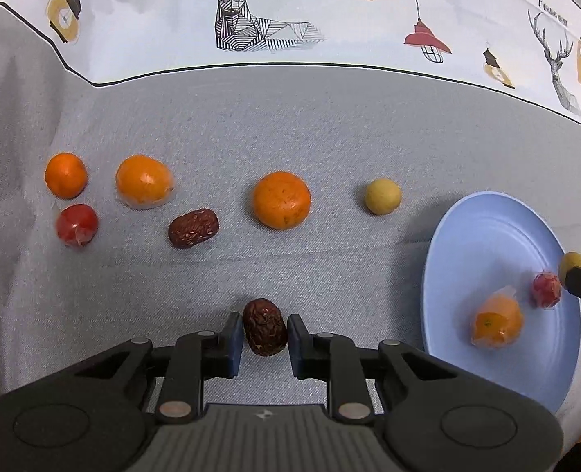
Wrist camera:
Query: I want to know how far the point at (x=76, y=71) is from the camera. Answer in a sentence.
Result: The estimated depth of the point at (x=76, y=71) from the camera is 223 millimeters.
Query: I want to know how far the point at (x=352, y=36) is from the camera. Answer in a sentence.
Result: The estimated depth of the point at (x=352, y=36) from the camera is 315 millimeters.
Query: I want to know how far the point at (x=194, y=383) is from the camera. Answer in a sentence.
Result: The estimated depth of the point at (x=194, y=383) from the camera is 68 millimeters.
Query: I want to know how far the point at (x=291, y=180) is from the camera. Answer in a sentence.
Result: The estimated depth of the point at (x=291, y=180) from the camera is 194 millimeters.
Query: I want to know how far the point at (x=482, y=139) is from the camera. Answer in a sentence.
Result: The estimated depth of the point at (x=482, y=139) from the camera is 281 millimeters.
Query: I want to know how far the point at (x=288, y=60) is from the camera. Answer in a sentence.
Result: The estimated depth of the point at (x=288, y=60) from the camera is 290 millimeters.
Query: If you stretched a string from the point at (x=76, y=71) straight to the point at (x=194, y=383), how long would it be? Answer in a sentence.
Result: Between the point at (x=76, y=71) and the point at (x=194, y=383), the distance is 326 millimeters.
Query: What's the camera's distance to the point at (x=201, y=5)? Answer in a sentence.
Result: In this image, the depth of the point at (x=201, y=5) is roughly 285 millimeters.
